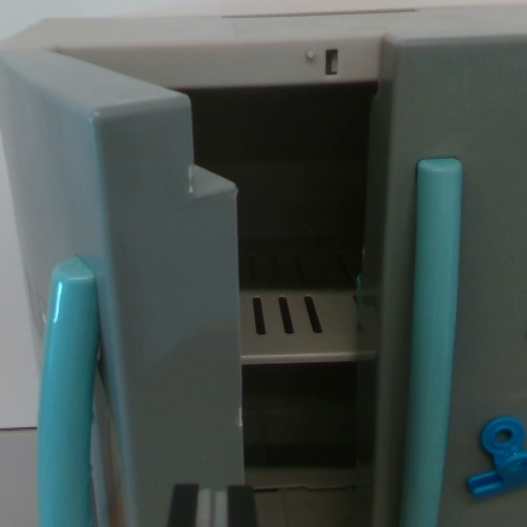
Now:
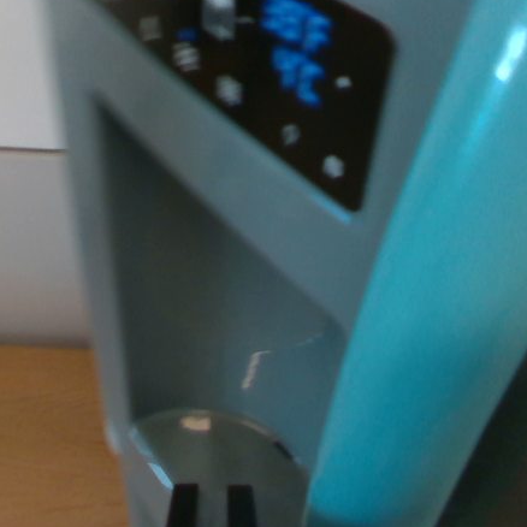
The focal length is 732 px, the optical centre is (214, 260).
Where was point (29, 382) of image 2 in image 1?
out of view
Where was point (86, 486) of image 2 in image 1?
out of view
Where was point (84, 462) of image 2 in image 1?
out of view
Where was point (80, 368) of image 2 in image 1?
out of view
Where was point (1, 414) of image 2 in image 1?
out of view
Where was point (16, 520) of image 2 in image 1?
out of view
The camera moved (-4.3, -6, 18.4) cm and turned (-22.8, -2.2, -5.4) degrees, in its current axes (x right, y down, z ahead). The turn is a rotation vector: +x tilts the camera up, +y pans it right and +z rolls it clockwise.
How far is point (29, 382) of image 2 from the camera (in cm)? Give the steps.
Match in image 1: out of view, so can't triangulate
Depth ~ 55.6 cm
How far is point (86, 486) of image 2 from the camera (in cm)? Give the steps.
Match in image 1: out of view, so can't triangulate
Depth ~ 50.5 cm
